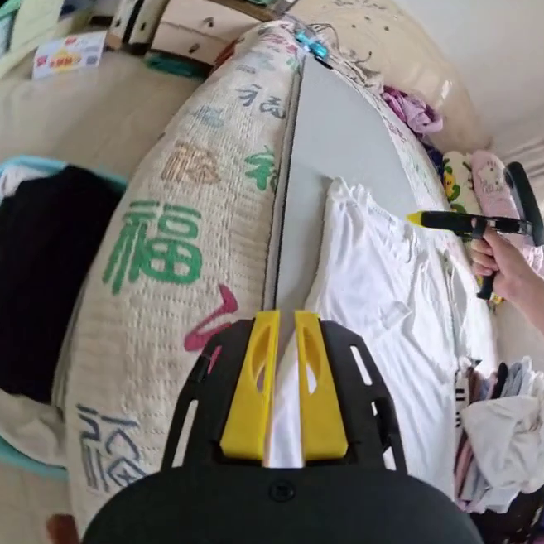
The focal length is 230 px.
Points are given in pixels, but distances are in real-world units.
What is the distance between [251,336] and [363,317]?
0.711ft

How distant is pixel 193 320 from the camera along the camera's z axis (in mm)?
184

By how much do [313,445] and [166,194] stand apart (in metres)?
0.248

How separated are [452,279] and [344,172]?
0.467 metres

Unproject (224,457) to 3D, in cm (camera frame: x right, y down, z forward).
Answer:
(-1.5, 5.4, 5.4)

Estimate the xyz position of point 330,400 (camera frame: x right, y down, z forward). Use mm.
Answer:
(19, 42, 68)

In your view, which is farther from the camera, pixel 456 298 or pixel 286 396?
pixel 456 298

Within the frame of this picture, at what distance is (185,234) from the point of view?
213 millimetres

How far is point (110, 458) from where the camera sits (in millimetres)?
110

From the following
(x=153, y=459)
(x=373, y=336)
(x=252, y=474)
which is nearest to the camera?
(x=252, y=474)

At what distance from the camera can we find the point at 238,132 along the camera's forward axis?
1.043 ft

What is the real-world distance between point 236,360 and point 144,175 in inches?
9.67

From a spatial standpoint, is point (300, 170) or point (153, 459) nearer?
point (153, 459)

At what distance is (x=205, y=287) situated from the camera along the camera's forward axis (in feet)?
0.658

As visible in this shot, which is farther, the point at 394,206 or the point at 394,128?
the point at 394,128

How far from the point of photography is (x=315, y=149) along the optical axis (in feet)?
1.231

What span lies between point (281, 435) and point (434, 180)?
54.57 inches

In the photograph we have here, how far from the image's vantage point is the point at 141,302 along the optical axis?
17.0 cm

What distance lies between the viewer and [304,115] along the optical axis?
0.412 meters

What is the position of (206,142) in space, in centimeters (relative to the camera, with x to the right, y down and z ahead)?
(-8.8, -17.6, 28.5)

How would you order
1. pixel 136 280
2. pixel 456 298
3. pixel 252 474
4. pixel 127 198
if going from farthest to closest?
pixel 456 298 → pixel 127 198 → pixel 136 280 → pixel 252 474

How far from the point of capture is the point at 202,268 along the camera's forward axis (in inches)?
8.09
